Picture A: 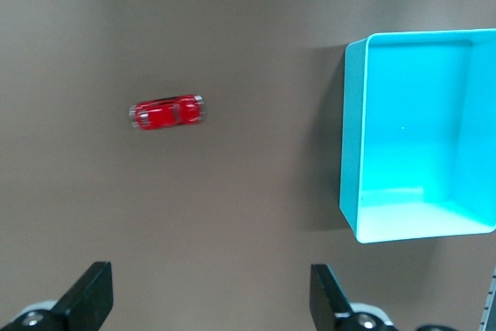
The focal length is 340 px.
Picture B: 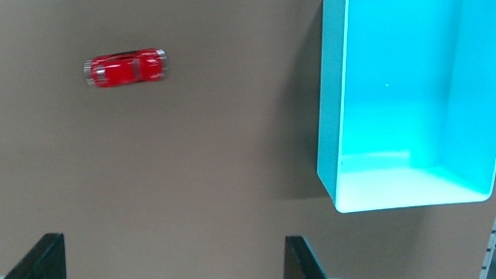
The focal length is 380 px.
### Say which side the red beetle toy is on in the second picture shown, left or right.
Left

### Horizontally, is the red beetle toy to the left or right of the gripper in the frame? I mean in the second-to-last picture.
Left

